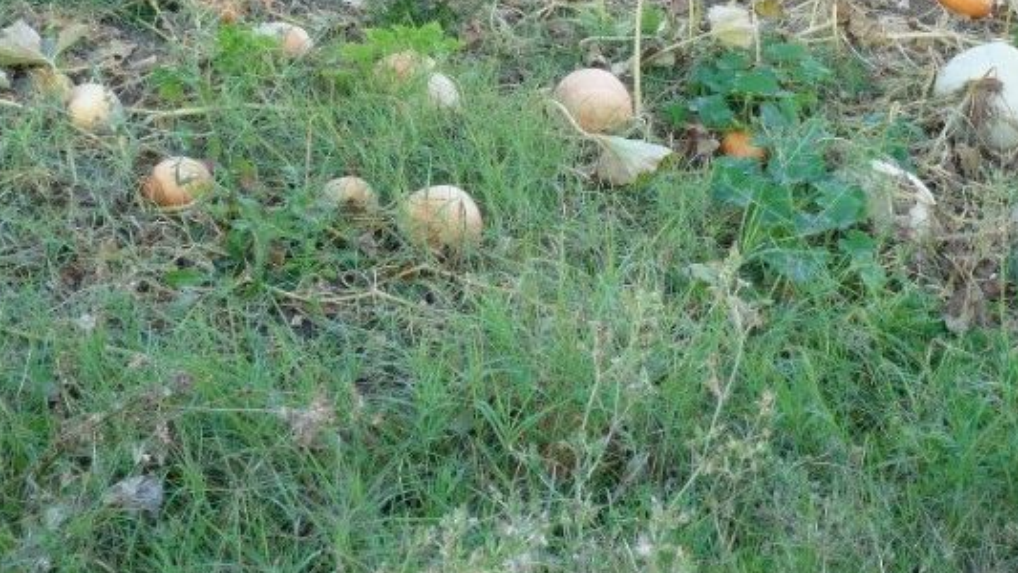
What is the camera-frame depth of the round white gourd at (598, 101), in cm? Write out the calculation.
Edges: (556, 100), (632, 100)
Physical size across the line of sight ≈ 15.3 cm
Apparent size = 632 - 556 = 76 px
Focal length ≈ 1590 px
Distance = focal length × physical size / apparent size = 1590 × 15.3 / 76 = 320.1 cm
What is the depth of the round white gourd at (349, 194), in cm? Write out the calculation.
Edges: (322, 188), (378, 198)
Physical size across the line of sight ≈ 10.0 cm
Apparent size = √((378 - 322)² + (198 - 188)²) = 57 px
Distance = focal length × physical size / apparent size = 1590 × 10.0 / 57 = 278.9 cm
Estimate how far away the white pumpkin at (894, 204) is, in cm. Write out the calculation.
Edges: (896, 163), (896, 234)
Physical size across the line of sight ≈ 13.0 cm
Apparent size = 234 - 163 = 71 px
Distance = focal length × physical size / apparent size = 1590 × 13.0 / 71 = 291.1 cm
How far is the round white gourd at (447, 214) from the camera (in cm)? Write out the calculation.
Edges: (402, 218), (483, 218)
Physical size across the line of sight ≈ 14.0 cm
Apparent size = 483 - 402 = 81 px
Distance = focal length × physical size / apparent size = 1590 × 14.0 / 81 = 274.8 cm
